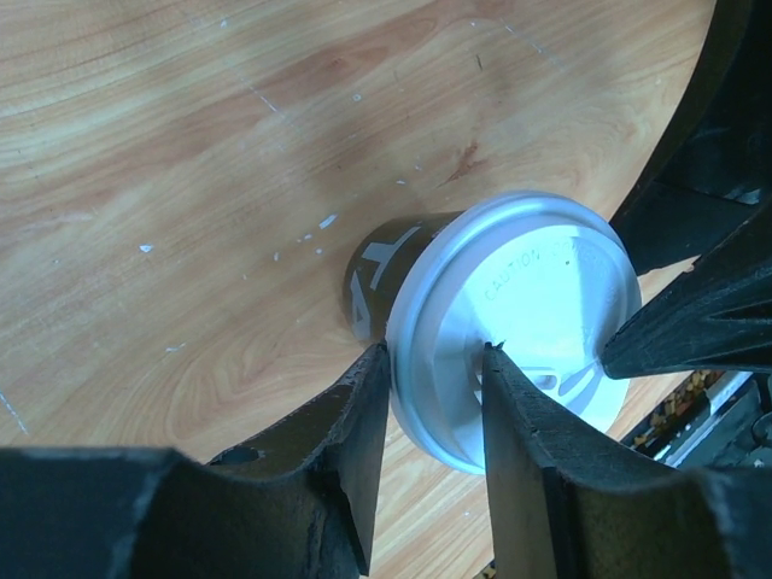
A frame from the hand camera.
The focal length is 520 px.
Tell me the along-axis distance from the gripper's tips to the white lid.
1.4 centimetres
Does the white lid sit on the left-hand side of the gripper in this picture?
No
